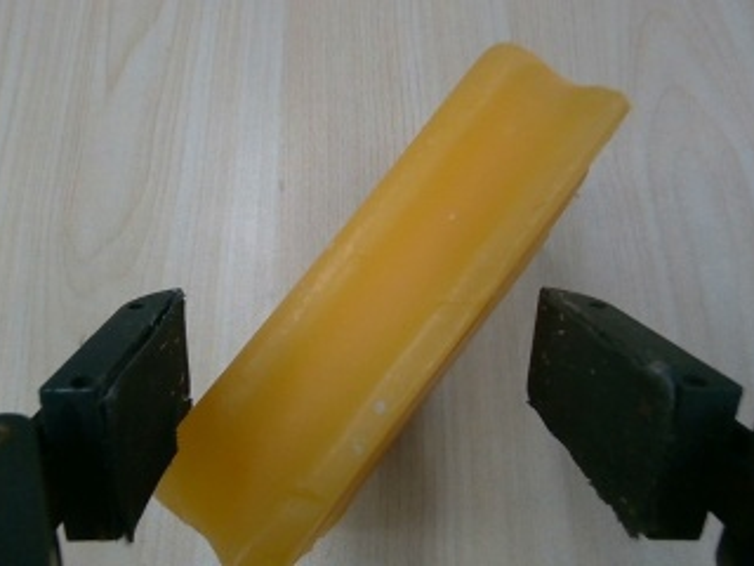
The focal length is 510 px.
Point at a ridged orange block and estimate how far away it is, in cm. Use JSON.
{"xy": [326, 437], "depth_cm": 8.3}
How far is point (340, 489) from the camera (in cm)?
8.2
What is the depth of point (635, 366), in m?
0.07
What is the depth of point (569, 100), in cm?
9.2
